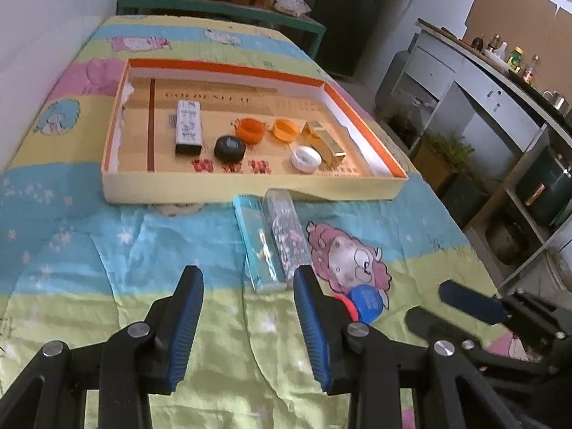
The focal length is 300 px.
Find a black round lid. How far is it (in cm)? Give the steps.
Location: (228, 148)
Opposite edges: (215, 146), (244, 153)
Size in pixels = sqrt((244 - 215)**2 + (153 - 146)**2) = 30 px
Actual size ~ 2.8 cm
Distance from the camera = focal length * actual size / size in pixels = 300 * 2.8 / 30 = 28.0 cm
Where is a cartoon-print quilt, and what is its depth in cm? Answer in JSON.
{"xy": [68, 265], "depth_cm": 16.6}
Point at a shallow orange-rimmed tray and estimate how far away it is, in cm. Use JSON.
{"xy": [156, 176], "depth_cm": 20.0}
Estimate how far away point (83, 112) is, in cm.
28.3
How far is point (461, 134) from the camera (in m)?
1.326
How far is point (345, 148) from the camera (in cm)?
35.6
